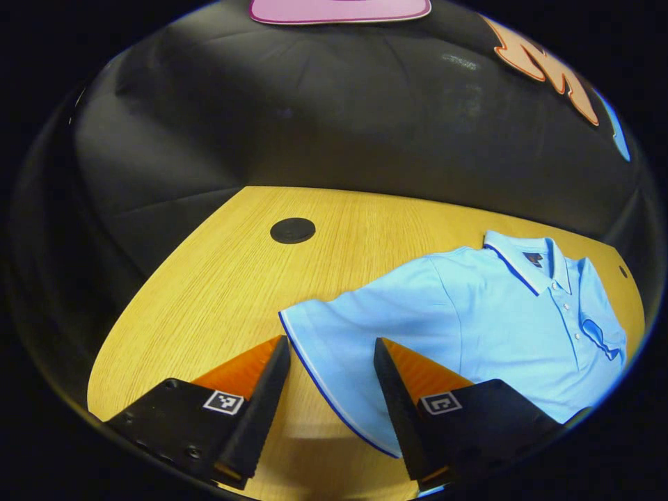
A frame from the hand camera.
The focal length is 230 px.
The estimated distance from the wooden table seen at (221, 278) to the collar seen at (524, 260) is 36 cm.
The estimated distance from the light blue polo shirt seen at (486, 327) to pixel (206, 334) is 23 cm.
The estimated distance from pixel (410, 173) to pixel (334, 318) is 27 cm.
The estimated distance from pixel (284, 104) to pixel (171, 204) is 31 cm.
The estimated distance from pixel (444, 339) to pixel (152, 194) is 54 cm.
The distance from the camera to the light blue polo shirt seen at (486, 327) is 14 cm.
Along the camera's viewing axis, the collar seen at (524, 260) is 21 cm out.
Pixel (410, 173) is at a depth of 31 cm.
